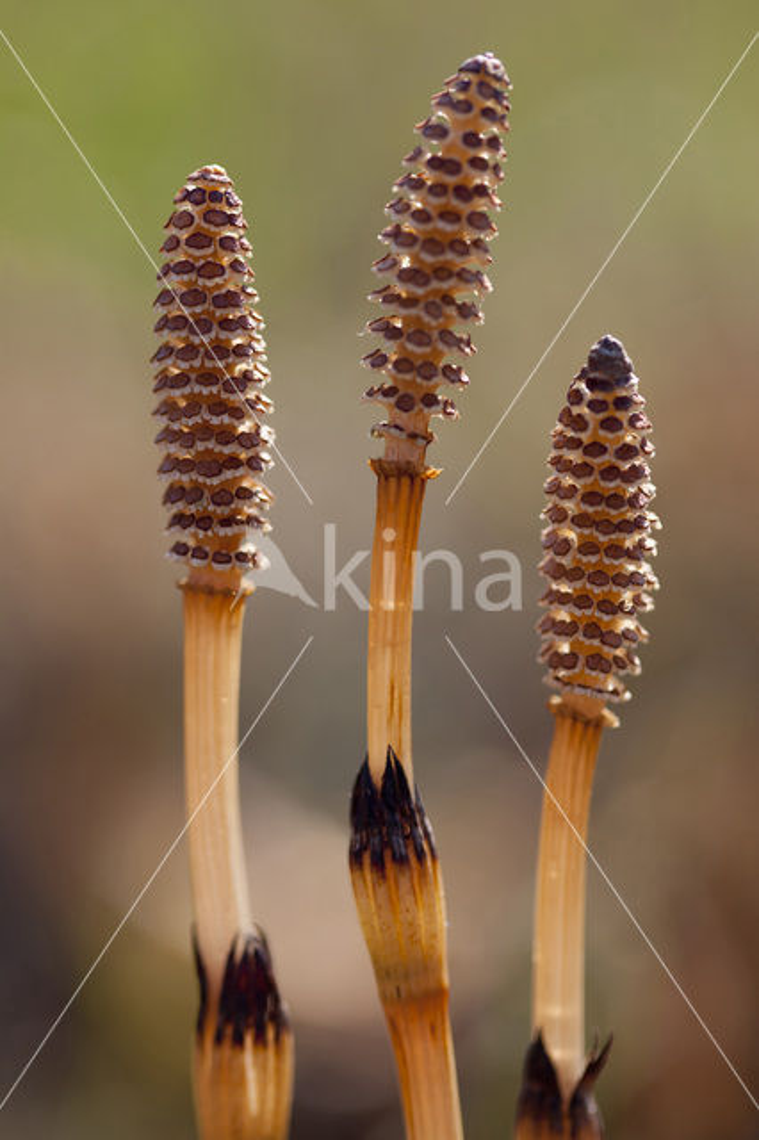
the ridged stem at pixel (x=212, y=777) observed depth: 129 mm
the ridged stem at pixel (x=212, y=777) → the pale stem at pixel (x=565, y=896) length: 27 mm
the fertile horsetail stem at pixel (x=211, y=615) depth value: 129 mm
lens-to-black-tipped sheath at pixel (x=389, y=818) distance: 126 mm
